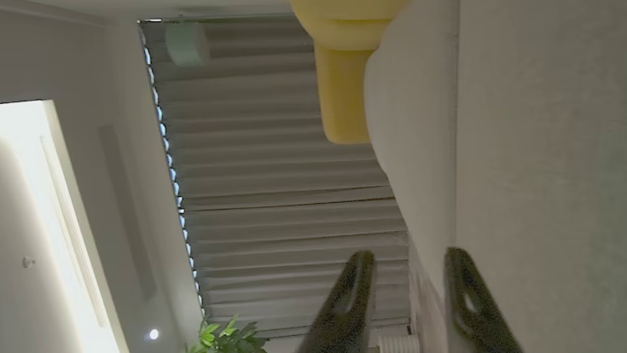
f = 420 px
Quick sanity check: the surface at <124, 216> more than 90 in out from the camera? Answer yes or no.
yes

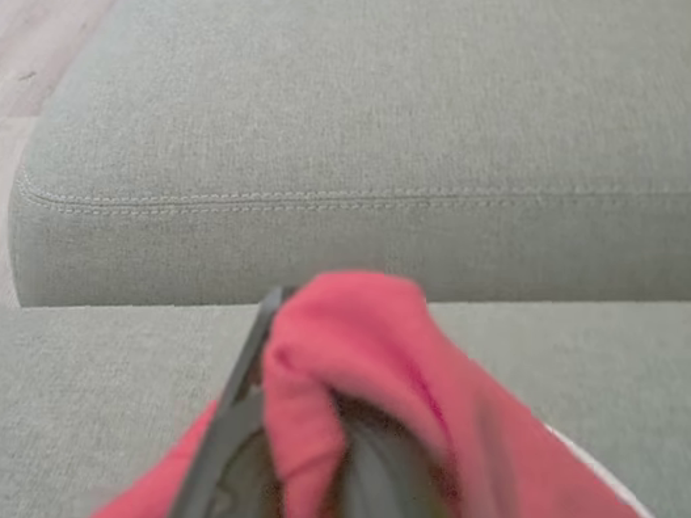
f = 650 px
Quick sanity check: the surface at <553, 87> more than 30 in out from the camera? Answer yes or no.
no

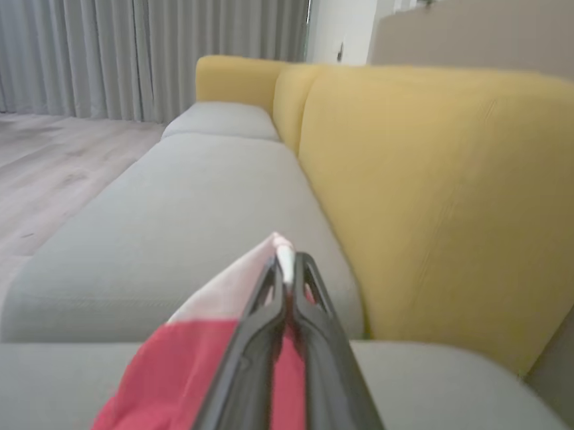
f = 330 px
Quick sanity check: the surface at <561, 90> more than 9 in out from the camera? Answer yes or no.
yes

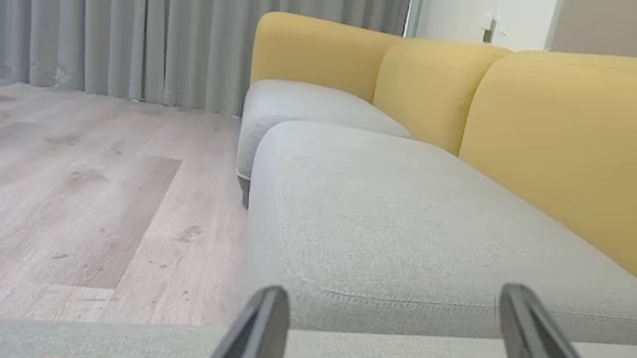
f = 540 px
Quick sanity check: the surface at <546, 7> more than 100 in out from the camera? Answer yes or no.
no

